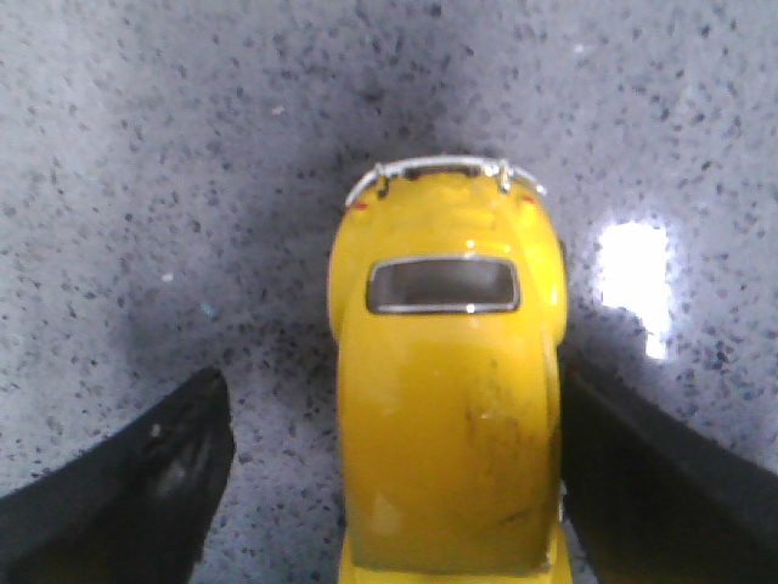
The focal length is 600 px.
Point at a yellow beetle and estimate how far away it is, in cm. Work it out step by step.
Pixel: (446, 291)
Edges: (338, 372), (557, 368)
Apparent span = √((557 − 338)² + (372 − 368)²) = 219 px
Real span ≈ 3.3 cm
Depth = focal length × real span ÷ apparent span = 600 × 3.3 ÷ 219 = 9.0 cm
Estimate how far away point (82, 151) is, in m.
0.138
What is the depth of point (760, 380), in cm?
11.9
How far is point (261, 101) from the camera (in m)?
0.130
